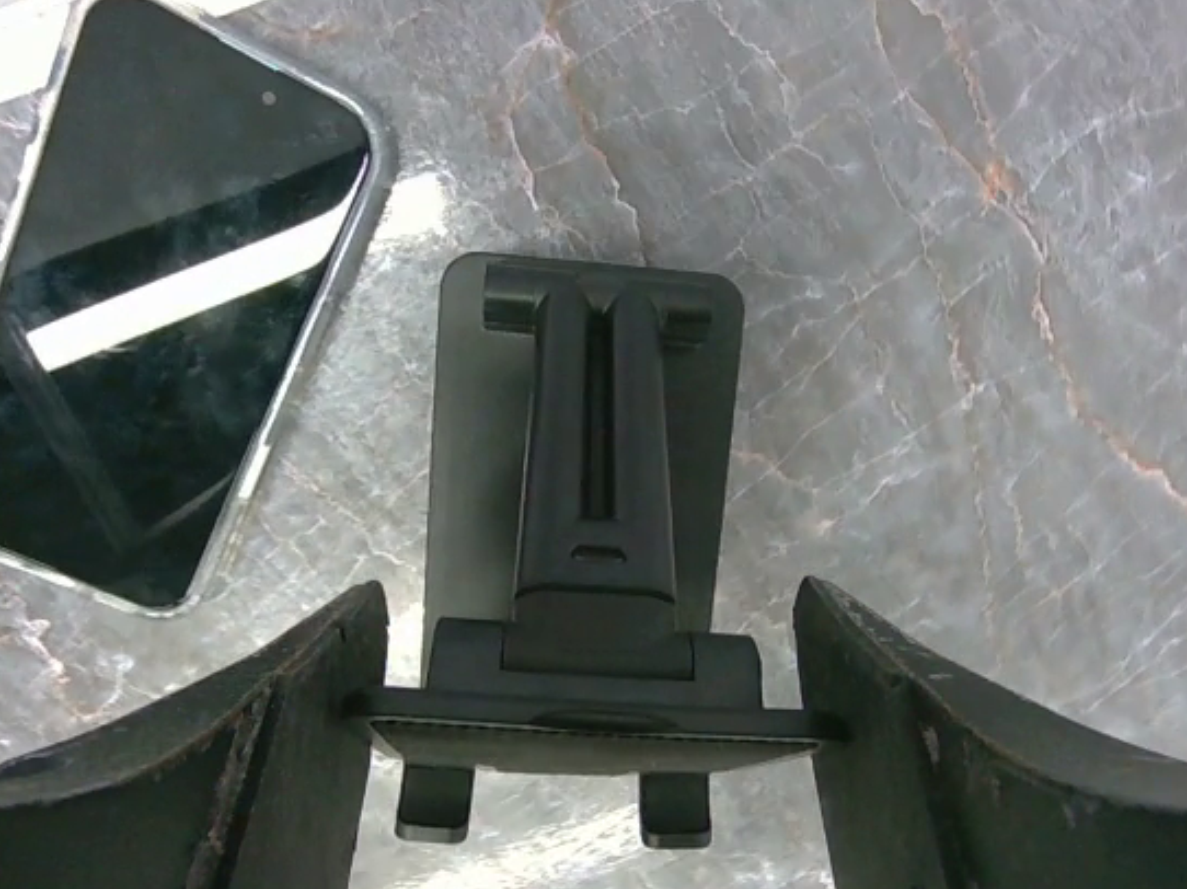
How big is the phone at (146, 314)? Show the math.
Physical size ≈ 14.8 cm
Opposite edges: (46, 572), (252, 46)
Size in the image = sqrt((252 - 46)^2 + (572 - 46)^2) = 565 px
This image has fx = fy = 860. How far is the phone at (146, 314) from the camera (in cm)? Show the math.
Distance from the camera = focal length * physical size / size in the image = 860 * 14.8 / 565 = 22.5 cm
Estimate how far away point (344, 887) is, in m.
0.125
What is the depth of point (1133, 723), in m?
0.293
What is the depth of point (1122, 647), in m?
0.283
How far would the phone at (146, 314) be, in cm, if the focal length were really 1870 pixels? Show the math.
Distance from the camera = focal length * physical size / size in the image = 1870 * 14.8 / 565 = 49.0 cm
